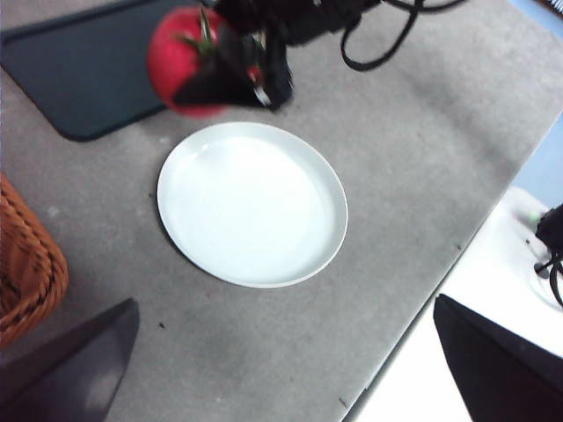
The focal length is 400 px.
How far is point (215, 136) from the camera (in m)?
0.42
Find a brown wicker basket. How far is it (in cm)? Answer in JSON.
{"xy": [33, 270], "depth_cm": 26.8}
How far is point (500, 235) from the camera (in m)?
0.48
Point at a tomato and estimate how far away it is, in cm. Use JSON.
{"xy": [179, 47], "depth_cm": 33.4}
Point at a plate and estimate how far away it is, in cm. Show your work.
Location: (252, 206)
Edge pixels: (158, 204), (347, 204)
Apparent size = 347 - 158 = 189 px
Real size ≈ 18.7 cm
Distance from the camera = focal length · real size / apparent size = 400 · 18.7 / 189 = 39.6 cm
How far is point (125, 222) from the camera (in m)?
0.36
